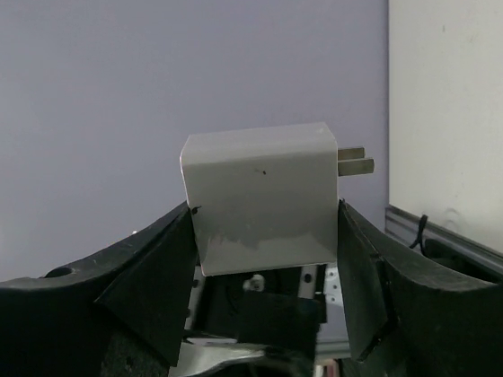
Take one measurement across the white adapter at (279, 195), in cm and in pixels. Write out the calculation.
Actual size ≈ 5.5 cm
Endpoints: (273, 127), (287, 266)
Size in the image = √((287 − 273)² + (266 − 127)²) = 140 px
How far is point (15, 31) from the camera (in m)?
0.70
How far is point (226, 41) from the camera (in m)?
0.74
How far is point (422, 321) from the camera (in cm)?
6.2
